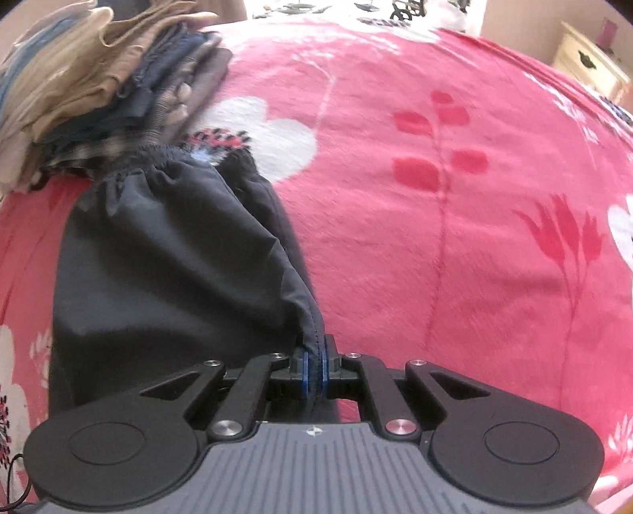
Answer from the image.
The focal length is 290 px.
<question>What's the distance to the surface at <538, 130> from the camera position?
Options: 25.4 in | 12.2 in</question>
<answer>12.2 in</answer>
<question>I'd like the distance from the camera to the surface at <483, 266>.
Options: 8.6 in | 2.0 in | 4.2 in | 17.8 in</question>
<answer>8.6 in</answer>
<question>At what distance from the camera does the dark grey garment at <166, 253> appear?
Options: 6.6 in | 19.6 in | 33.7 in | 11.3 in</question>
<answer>6.6 in</answer>
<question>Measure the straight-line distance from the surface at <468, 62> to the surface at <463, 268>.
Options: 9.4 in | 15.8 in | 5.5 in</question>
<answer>15.8 in</answer>
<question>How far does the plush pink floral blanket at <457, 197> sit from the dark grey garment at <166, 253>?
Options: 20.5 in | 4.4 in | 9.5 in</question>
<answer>9.5 in</answer>
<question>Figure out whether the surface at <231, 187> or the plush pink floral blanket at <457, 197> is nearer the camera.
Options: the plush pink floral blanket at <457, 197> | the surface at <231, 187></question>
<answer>the surface at <231, 187></answer>
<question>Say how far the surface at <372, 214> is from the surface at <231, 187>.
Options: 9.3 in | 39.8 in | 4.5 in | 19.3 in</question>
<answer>4.5 in</answer>
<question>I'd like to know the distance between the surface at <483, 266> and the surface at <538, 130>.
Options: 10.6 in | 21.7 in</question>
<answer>10.6 in</answer>
